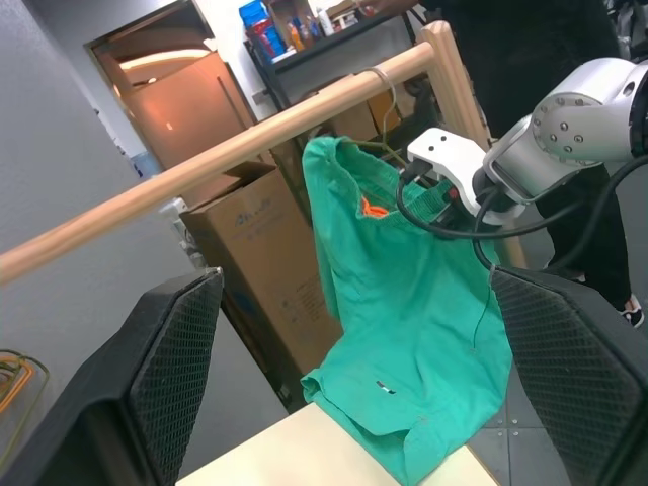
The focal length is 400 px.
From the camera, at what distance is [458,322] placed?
0.40 metres

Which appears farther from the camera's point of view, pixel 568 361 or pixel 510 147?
pixel 510 147

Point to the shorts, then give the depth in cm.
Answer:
(406,334), 41.1 cm

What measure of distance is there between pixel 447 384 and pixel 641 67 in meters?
0.28

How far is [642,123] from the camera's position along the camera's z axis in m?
0.24

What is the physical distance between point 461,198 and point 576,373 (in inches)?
12.16

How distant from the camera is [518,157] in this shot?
0.31 metres

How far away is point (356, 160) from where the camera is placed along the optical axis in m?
0.41

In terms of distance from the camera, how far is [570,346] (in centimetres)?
7.2

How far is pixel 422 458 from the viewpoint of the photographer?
0.32 metres

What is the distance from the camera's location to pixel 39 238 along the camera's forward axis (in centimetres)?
35.4

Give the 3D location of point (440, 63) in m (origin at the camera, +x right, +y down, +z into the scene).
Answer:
(0.115, -0.180, 0.388)

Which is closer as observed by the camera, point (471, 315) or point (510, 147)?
point (510, 147)

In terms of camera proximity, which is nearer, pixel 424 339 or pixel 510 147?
pixel 510 147

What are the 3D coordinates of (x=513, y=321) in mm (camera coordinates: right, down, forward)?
(45, 18, 93)

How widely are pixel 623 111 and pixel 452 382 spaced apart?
0.26m

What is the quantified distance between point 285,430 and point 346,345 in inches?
4.70

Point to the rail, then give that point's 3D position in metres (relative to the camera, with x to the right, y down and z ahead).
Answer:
(233, 161), at (-0.085, -0.078, 0.371)

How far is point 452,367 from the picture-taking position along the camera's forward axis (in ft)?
1.24
